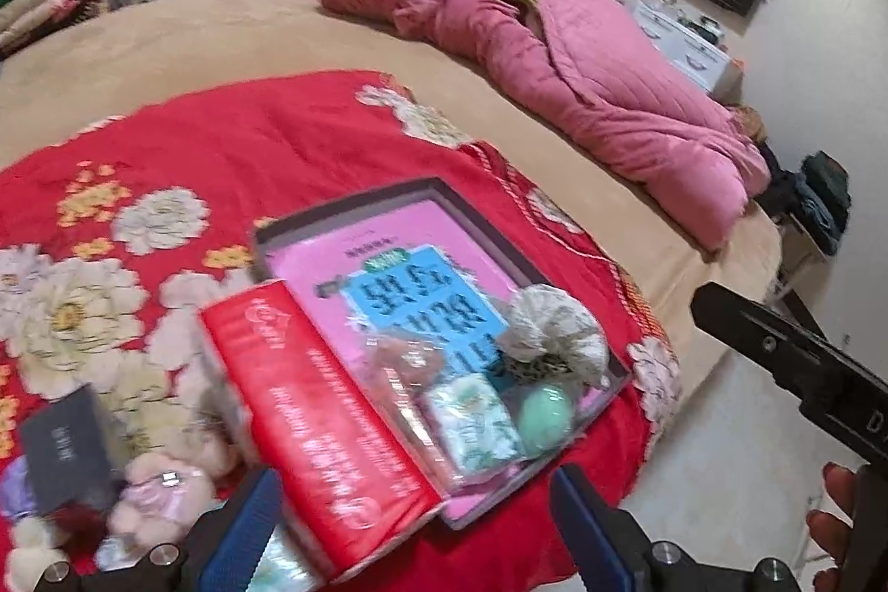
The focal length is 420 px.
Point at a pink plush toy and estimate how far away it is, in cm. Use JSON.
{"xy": [153, 493], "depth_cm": 20.1}
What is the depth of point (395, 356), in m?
0.305
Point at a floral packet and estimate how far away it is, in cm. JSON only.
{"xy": [281, 573], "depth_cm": 21.3}
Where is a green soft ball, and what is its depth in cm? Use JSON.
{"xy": [548, 417], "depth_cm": 30.0}
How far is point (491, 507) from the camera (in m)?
0.270
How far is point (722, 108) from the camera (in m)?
0.702
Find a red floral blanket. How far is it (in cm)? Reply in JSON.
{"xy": [261, 129], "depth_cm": 47.5}
